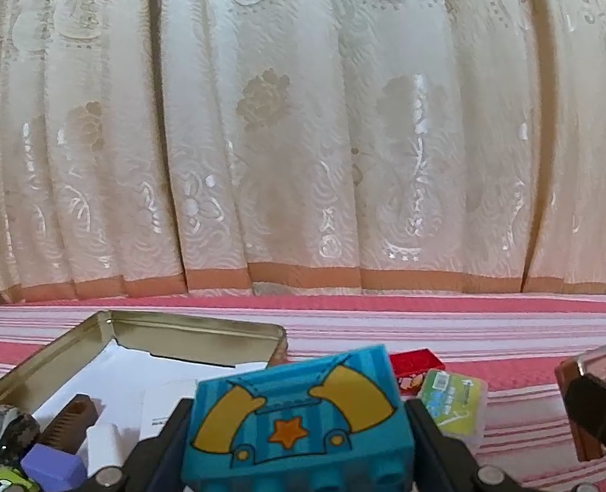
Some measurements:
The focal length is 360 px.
How far does the spot at pixel (439, 253) lie from the point of view of this shot (centimetres)? Just the number. -> 48.2
Depth check: is the spot at pixel (393, 448) in front of the spot at pixel (43, 224) from the camera's point of view? (Y/N) -> Y.
Give me the depth of the spot at pixel (444, 233). (Unit: centimetres) Just the number. -> 47.3
quick q: the spot at pixel (353, 425) farther from cam than the spot at pixel (136, 196)? (Y/N) -> N.
Find the depth of the spot at pixel (207, 458). (Unit: centimetres) Just the number. -> 8.1
How far is it from the spot at pixel (136, 196) over to the spot at pixel (207, 458) (centimetres)? Just the number. -> 42.5
Measure how far the spot at pixel (43, 224) and the spot at pixel (353, 425) are from each other. (Unit: centimetres) Just the number. -> 55.1
